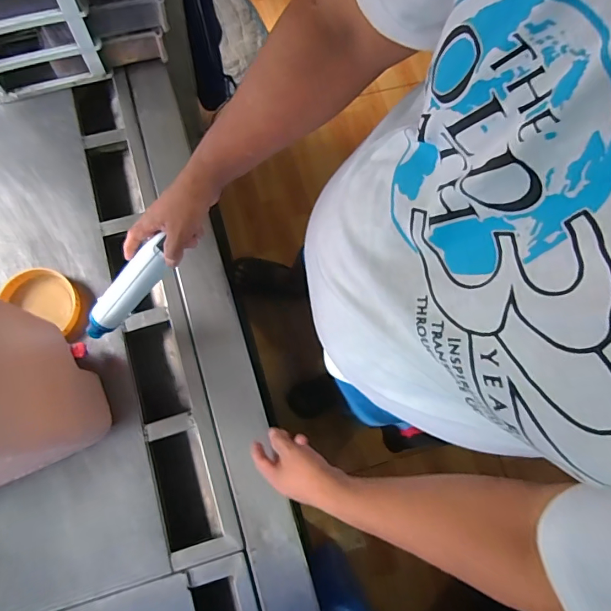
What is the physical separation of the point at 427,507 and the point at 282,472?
0.18 meters

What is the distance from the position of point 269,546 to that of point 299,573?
0.06 metres

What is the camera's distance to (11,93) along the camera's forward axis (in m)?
0.72

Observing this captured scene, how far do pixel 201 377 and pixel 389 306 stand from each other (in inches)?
17.08

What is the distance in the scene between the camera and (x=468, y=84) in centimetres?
21.9

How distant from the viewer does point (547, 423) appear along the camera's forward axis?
0.719 feet

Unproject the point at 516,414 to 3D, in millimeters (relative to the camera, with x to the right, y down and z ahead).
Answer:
(109, 57, 232)

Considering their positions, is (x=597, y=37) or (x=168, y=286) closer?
(x=597, y=37)

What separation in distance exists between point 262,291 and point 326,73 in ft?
3.04

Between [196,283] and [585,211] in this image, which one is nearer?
[585,211]

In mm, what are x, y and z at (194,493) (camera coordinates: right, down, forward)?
(-182, 304, 673)

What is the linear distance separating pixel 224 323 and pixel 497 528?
46.1cm

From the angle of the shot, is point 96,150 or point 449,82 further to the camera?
point 96,150

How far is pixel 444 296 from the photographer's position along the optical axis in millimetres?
273

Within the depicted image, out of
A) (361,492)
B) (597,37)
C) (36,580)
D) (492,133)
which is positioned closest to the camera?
(597,37)

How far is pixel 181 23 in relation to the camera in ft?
2.95

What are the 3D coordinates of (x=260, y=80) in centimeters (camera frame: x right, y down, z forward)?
(-4.1, -20.0, 37.7)

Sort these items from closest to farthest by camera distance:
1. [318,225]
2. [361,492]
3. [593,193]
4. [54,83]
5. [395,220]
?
[593,193], [395,220], [318,225], [361,492], [54,83]

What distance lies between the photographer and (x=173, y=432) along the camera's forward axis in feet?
2.07

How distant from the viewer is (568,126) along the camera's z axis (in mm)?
191

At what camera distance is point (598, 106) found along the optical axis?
18.0 cm

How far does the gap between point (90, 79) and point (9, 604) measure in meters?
0.85

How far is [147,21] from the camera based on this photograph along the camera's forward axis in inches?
28.10
